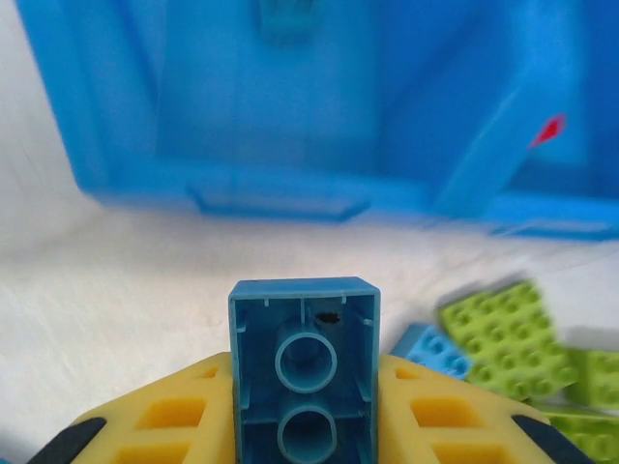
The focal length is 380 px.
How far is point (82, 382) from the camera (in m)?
0.175
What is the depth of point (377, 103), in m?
0.224
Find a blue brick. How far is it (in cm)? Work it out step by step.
Position in the image: (304, 333)
Edge pixels: (234, 370), (376, 370)
Size in pixels = 376 − 234 = 142 px
Physical size ≈ 2.9 cm
Depth = focal length × physical size ÷ size in pixels = 380 × 2.9 ÷ 142 = 7.8 cm
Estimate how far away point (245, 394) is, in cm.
7.9
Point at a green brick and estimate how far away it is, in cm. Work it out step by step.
Position in the image: (504, 329)
Edge pixels: (483, 293), (531, 396)
Size in pixels = √((531 − 483)² + (396 − 293)²) = 114 px
Physical size ≈ 6.2 cm
Depth = focal length × physical size ÷ size in pixels = 380 × 6.2 ÷ 114 = 20.7 cm
